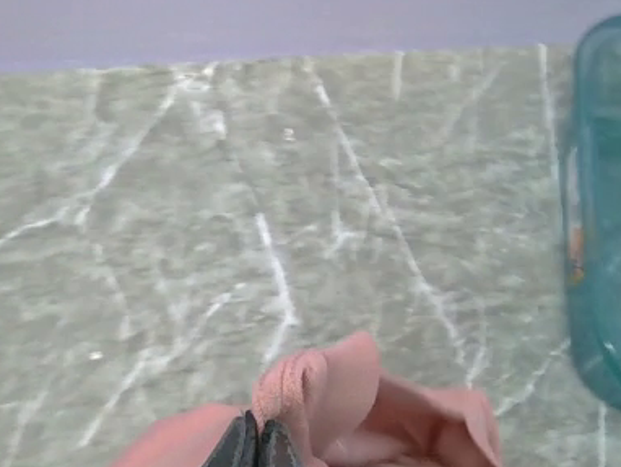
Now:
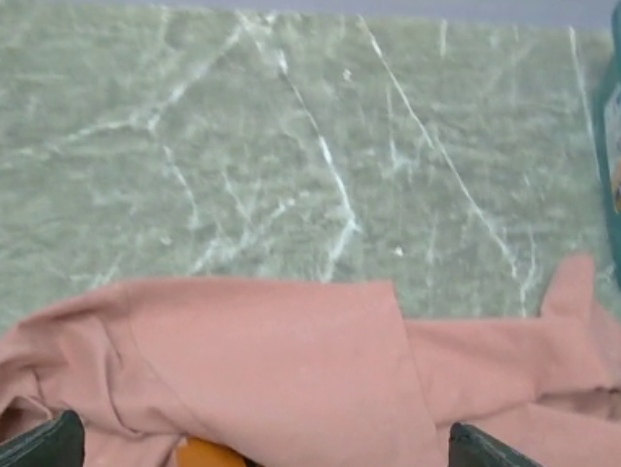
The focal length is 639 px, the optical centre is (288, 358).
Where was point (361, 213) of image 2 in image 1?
[300, 303]
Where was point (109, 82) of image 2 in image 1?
[37, 170]
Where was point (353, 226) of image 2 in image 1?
[290, 320]
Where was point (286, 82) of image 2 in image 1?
[224, 150]
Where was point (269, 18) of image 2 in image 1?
[206, 71]
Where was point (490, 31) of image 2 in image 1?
[450, 60]
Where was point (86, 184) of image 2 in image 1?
[14, 297]
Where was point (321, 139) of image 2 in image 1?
[259, 217]
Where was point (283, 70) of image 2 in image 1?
[221, 136]
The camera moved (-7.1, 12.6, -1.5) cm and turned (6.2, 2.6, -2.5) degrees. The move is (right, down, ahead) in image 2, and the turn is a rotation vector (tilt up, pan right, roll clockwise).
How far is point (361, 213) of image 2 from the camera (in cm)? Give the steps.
Match in image 1: (300, 303)
Lens distortion: small
Without the rotation = (300, 303) rotated by (-6.2, -2.6, 2.5) degrees = (272, 372)
Parallax in y = 372 - 213 = 159 px
Pixels from centre = 372 - 358 = 14 px
Depth = (focal length * move down - pixels from centre * move ahead) / parallax = (639 * 12.6 - 14 * (-1.5)) / 159 = (8051.4 - (-21)) / 159 = 8072.4 / 159 = 50.8 cm
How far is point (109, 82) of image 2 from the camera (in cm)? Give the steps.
Match in image 1: (37, 170)
Lens distortion: small
Without the rotation = (37, 170) rotated by (-6.2, -2.6, 2.5) degrees = (17, 229)
Parallax in y = 229 - 82 = 147 px
Pixels from centre = 229 - 358 = -129 px
Depth = (focal length * move down - pixels from centre * move ahead) / parallax = (639 * 12.6 - (-129) * (-1.5)) / 147 = (8051.4 - 193.5) / 147 = 7857.9 / 147 = 53.5 cm
